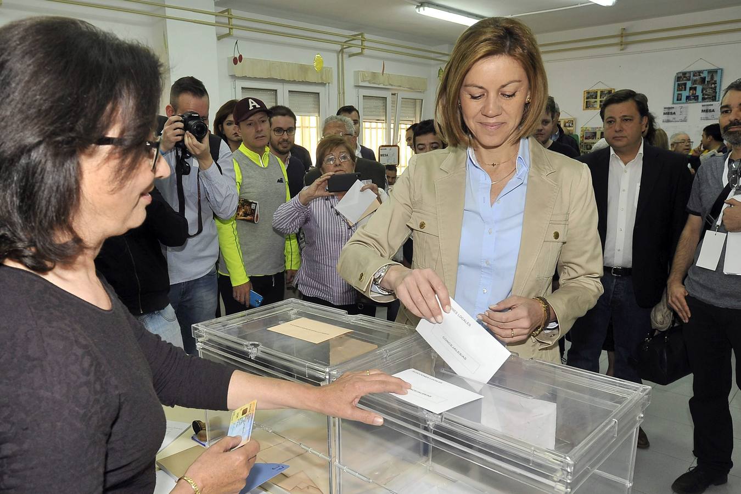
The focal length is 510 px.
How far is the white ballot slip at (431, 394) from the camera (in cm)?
97.3
